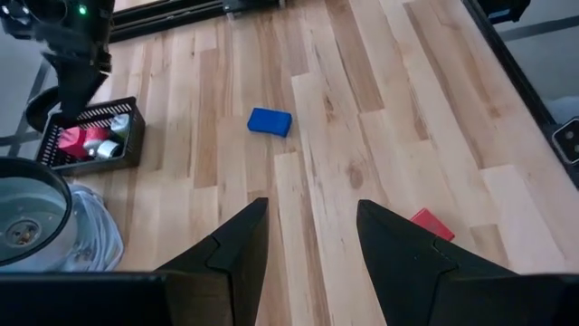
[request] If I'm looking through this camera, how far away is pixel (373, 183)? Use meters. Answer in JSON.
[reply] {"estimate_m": 0.392}
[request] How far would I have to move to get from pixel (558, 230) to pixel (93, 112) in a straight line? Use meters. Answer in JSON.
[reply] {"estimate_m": 0.668}
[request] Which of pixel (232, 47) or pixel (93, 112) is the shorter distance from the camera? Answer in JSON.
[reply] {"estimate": "pixel (93, 112)"}
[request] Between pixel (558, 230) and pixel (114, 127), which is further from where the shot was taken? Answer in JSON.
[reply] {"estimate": "pixel (114, 127)"}
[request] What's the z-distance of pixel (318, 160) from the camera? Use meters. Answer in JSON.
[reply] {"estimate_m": 0.420}
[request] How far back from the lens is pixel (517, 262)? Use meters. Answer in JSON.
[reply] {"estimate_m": 0.323}
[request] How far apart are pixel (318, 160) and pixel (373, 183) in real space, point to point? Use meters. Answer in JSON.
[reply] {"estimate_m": 0.081}
